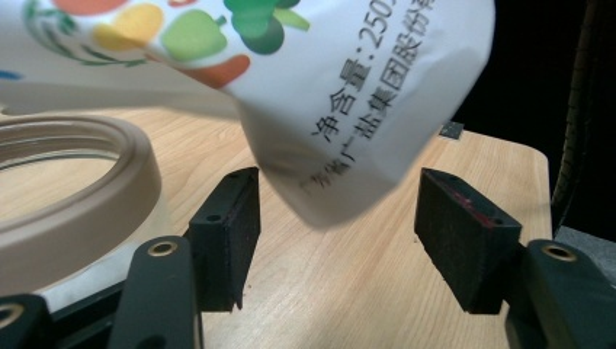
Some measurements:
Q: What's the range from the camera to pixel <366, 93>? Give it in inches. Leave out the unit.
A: 3.0
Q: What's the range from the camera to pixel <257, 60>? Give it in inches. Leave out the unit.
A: 2.8
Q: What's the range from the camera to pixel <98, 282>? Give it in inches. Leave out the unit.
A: 3.2
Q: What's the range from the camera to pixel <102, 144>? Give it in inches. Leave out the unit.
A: 4.6
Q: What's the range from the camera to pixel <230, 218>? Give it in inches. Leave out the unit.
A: 2.9
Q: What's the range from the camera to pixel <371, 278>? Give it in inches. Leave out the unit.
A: 7.0
